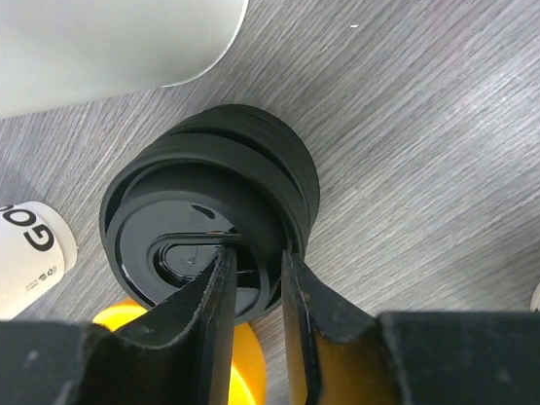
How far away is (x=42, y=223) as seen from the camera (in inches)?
10.22

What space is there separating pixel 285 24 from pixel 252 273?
110mm

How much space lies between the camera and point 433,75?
0.518 feet

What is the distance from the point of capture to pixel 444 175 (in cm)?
17.1

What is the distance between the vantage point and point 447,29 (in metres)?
0.150

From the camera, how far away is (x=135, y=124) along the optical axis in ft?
0.724

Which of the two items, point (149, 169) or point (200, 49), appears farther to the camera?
point (200, 49)

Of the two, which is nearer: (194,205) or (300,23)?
(194,205)

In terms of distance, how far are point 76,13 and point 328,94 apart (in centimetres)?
11.0

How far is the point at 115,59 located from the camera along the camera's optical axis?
0.124 metres

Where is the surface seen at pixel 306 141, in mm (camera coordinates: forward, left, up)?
(188, -18, 30)

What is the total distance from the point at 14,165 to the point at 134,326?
0.260 metres

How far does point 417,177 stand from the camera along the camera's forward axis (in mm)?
175

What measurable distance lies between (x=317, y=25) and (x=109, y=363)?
16.5 centimetres

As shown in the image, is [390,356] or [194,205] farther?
[194,205]

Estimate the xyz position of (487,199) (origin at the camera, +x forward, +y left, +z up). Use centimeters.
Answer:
(16.8, -9.6, 0.1)

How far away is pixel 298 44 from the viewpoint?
6.79 inches
